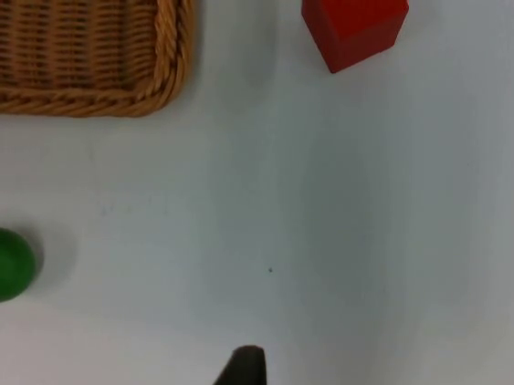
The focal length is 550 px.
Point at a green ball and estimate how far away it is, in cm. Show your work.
Location: (16, 257)
Opposite edges: (17, 234), (17, 295)
Size in the image = 295 - 234 = 61 px
Physical size: about 3.5 cm
Depth = focal length * physical size / size in the image = 550 * 3.5 / 61 = 31.6 cm
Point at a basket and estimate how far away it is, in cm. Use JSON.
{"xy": [79, 58], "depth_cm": 35.8}
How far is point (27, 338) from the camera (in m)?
0.34
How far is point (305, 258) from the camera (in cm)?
35.3
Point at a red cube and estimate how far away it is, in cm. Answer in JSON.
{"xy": [351, 31], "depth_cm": 33.2}
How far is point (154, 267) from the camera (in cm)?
34.8
